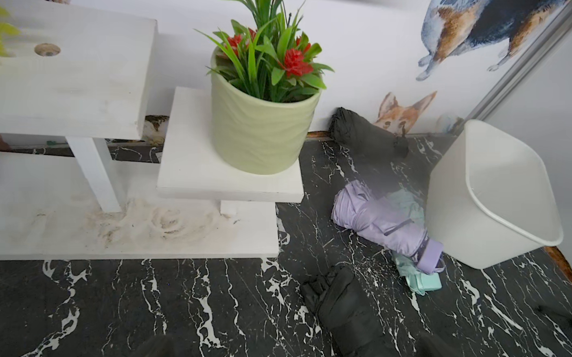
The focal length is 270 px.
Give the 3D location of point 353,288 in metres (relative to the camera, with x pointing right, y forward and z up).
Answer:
(0.089, 0.349, -0.136)

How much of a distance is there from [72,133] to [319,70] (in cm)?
19.6

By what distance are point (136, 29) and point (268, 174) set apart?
184 mm

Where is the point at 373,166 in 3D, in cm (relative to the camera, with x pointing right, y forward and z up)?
(19.1, 58.8, 2.4)

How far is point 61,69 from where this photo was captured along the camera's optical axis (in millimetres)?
228

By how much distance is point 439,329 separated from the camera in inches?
15.83

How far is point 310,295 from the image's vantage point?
14.50 inches

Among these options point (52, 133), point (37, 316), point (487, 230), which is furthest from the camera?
point (487, 230)

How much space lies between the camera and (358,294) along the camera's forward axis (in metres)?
0.35

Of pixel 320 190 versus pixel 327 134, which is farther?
pixel 327 134

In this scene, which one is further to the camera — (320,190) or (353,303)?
(320,190)

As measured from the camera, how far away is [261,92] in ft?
0.79

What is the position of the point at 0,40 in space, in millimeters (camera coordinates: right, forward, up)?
(-212, 217, 95)

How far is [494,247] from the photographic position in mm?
423

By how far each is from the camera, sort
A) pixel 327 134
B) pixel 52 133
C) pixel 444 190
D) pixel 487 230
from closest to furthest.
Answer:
pixel 52 133 → pixel 487 230 → pixel 444 190 → pixel 327 134

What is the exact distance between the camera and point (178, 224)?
39.7 cm

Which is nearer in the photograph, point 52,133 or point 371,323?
point 52,133

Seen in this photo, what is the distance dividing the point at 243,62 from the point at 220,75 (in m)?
0.02

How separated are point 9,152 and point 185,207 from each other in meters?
0.28

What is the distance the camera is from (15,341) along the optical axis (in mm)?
296

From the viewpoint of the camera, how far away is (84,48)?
0.812ft

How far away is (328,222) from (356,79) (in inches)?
10.41

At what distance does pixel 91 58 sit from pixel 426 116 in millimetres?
681
